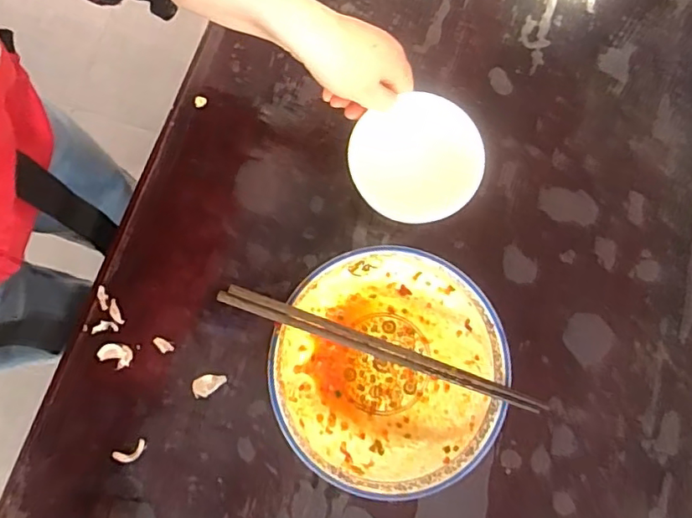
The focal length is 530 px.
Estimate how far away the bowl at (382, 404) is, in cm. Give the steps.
Edge pixels: (389, 246), (389, 501)
Actual span ≈ 22.4 cm
Apparent span = 501 - 246 = 255 px
Depth = focal length · actual span / apparent span = 530 · 22.4 / 255 = 46.6 cm
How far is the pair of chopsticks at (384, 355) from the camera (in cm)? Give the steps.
Edge pixels: (219, 290), (547, 412)
Actual span ≈ 28.6 cm
Apparent span = √((547 - 219)² + (412 - 290)²) = 350 px
Depth = focal length · actual span / apparent span = 530 · 28.6 / 350 = 43.3 cm
